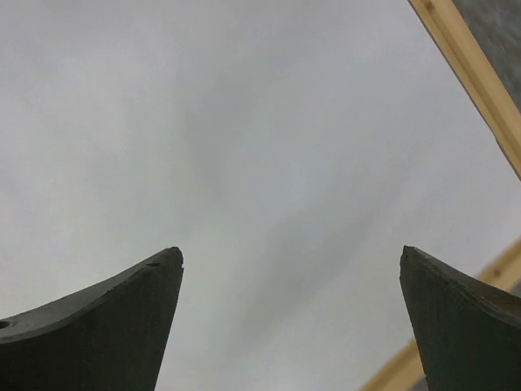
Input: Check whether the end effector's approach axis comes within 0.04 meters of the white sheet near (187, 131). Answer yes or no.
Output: No
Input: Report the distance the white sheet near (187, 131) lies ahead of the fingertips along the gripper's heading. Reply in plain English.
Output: 0.118 meters or so.
